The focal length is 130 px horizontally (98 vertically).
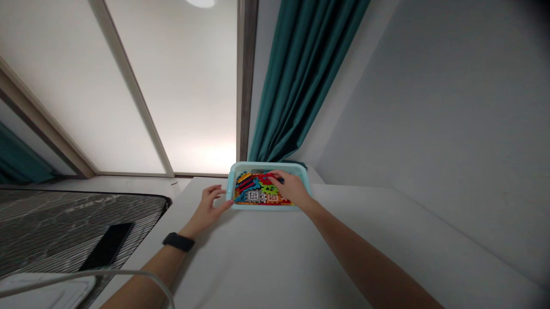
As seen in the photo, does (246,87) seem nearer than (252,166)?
No

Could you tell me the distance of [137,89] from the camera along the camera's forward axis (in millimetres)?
773

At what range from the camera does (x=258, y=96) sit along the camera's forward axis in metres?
0.89

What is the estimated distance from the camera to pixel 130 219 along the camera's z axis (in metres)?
0.48

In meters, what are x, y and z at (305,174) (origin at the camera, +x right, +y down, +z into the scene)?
(0.092, 0.085, 0.442)

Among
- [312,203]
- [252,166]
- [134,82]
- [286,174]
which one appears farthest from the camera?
[134,82]

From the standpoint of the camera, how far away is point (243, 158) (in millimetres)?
1228

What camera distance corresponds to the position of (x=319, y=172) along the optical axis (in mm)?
1339

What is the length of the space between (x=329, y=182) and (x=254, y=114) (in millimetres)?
993

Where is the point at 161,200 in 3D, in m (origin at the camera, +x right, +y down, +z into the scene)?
(-0.562, 0.306, 0.592)

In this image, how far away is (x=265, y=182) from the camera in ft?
1.38

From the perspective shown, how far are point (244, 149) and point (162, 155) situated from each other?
0.89 meters

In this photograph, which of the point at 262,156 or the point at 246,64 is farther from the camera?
the point at 262,156

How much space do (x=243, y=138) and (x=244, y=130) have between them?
3.87 inches

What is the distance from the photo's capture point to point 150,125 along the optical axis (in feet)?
3.18

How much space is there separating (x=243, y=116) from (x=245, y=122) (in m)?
0.06

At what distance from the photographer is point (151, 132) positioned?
40.12 inches

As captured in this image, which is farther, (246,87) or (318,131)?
(318,131)

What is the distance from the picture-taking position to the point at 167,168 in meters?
1.34

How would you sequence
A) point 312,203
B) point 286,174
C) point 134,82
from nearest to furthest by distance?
point 312,203
point 286,174
point 134,82

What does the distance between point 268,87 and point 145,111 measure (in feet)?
3.11

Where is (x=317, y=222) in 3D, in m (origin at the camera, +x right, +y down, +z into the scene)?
(0.089, 0.195, 0.310)

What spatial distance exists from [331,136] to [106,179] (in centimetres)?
245.9
